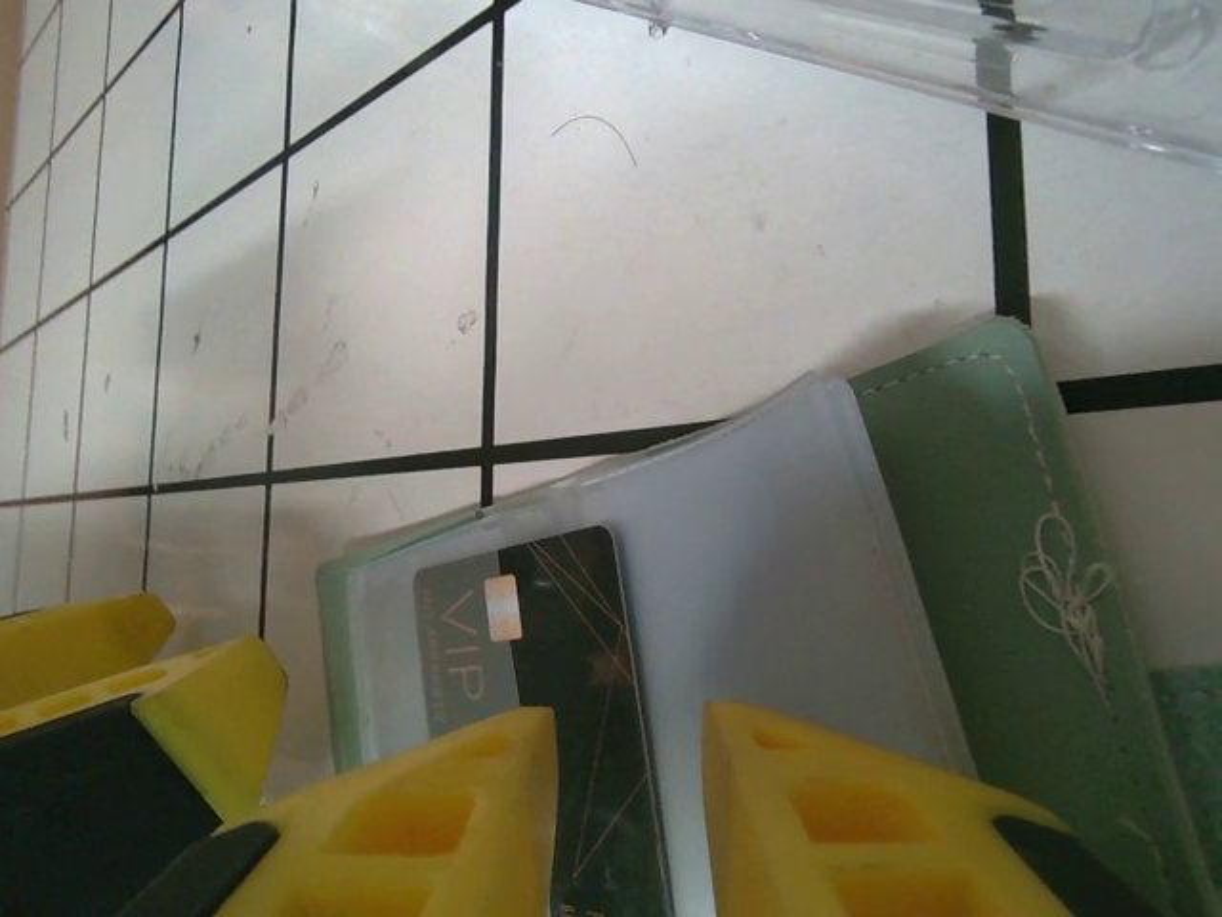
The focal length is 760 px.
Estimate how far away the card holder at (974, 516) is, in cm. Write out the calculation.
Physical span: about 2.1 cm
Edge pixels: (945, 668), (1123, 611)
Span in the image = sqrt((1123 - 945)^2 + (668 - 611)^2) = 187 px
Depth = focal length * physical span / span in the image = 760 * 2.1 / 187 = 8.5 cm
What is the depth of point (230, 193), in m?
0.257
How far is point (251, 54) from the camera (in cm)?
25.5
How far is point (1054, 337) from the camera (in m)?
0.090
